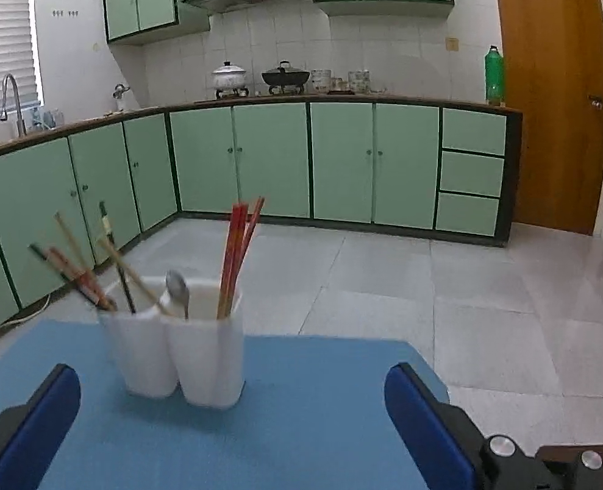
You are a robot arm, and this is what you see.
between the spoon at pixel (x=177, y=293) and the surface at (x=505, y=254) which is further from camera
The surface at (x=505, y=254).
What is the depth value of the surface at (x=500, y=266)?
1.77 m.
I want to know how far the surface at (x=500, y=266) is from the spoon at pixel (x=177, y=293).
1.84 m.
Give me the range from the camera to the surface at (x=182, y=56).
2.54 m.
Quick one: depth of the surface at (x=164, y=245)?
2.05 m.
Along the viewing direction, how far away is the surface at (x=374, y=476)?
0.30 m.
